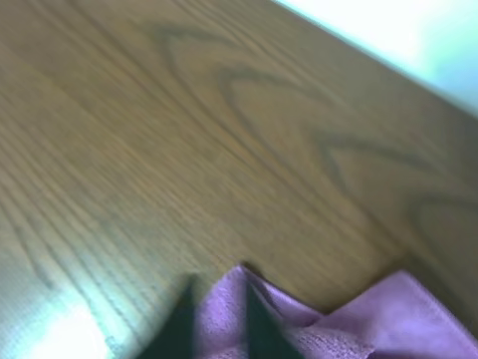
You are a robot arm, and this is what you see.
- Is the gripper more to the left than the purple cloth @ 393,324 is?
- yes
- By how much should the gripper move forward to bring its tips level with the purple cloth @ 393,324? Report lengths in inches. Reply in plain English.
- 3.9 inches from the fingertips.
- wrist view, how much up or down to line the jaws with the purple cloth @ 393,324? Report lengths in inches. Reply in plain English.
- Approximately 4.9 inches down.
